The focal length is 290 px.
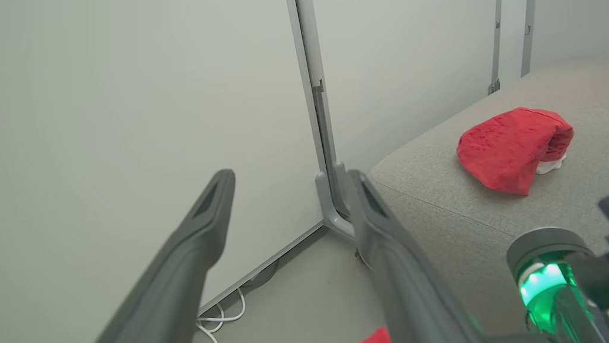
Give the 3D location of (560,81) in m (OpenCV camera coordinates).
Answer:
(0.694, -0.242, 0.756)

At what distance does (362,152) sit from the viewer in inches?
37.39

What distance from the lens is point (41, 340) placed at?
521mm

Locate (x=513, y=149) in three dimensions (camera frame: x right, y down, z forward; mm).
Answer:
(292, -30, 399)

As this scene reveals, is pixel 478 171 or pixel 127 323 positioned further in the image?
pixel 478 171

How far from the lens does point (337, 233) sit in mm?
965

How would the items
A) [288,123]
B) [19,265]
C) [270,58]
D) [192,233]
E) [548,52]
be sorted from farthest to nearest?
[548,52] → [288,123] → [270,58] → [19,265] → [192,233]

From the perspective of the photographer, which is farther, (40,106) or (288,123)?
(288,123)

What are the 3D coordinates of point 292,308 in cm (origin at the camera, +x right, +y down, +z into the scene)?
(-2.8, 35.1, 75.4)

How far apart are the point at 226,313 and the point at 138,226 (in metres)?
0.355

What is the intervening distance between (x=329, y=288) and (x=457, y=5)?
43.33 inches

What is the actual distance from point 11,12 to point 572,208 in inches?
33.00

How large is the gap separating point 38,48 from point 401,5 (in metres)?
0.910

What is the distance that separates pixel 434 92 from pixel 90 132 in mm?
1101

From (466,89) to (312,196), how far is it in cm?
90.1

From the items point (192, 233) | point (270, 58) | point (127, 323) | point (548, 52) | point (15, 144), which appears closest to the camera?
point (127, 323)

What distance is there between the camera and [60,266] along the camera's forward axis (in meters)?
0.512

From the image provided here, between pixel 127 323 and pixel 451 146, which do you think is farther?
pixel 451 146

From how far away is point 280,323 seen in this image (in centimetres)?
72.3

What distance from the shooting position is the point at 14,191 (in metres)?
0.444

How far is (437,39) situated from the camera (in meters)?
1.030

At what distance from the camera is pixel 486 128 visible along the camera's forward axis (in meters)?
0.464

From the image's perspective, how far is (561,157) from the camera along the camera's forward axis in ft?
1.449
